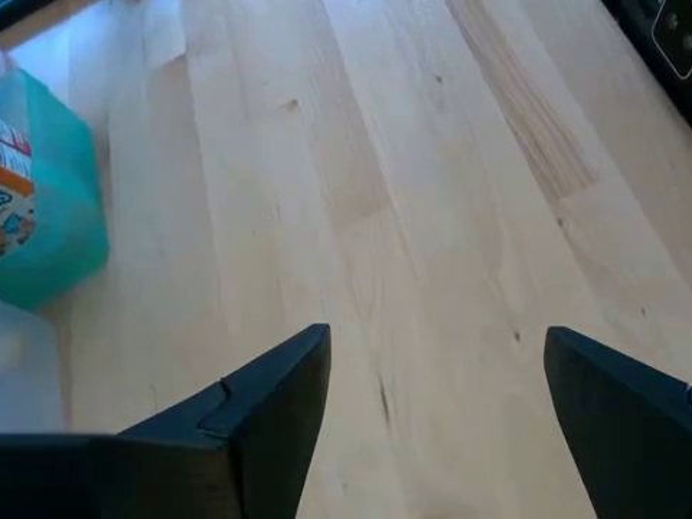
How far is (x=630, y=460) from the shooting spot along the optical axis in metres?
0.069

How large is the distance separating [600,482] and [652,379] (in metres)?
0.022

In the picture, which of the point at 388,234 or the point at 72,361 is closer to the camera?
the point at 388,234

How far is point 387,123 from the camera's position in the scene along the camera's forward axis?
35.1 centimetres

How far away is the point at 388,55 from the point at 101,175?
0.283 meters

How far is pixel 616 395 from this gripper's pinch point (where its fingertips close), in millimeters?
42

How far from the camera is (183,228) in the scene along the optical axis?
1.286ft

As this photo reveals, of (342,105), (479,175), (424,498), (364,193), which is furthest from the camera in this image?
(342,105)

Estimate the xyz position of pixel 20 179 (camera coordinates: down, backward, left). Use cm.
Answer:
(-5.9, -36.9, 23.9)

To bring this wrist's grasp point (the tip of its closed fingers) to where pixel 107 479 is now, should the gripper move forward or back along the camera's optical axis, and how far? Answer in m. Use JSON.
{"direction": "back", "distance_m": 0.069}

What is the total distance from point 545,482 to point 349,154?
25.2 cm

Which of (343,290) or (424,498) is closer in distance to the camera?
(424,498)

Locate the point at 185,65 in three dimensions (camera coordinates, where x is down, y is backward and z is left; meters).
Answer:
(-0.185, -0.463, 0.152)

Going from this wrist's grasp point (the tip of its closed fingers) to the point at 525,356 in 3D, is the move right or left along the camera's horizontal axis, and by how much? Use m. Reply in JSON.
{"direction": "right", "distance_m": 0.082}

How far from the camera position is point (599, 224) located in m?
0.267

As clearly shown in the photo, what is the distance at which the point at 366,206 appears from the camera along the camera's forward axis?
33.3 centimetres

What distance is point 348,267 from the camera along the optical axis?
0.322m

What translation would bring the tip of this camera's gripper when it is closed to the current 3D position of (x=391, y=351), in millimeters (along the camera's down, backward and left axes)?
(37, -183, -8)

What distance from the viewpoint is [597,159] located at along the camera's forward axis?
28.0cm

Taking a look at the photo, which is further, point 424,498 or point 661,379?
point 424,498

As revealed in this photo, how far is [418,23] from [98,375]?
0.372 meters

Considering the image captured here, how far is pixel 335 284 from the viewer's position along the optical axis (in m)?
0.322

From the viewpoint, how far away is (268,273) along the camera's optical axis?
346mm

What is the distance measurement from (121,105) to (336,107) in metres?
0.236

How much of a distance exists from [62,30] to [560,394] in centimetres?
66.1

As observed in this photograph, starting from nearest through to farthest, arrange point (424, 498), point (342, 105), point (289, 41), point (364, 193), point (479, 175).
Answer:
point (424, 498) → point (479, 175) → point (364, 193) → point (342, 105) → point (289, 41)

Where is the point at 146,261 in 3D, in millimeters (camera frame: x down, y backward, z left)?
(2, -395, 160)
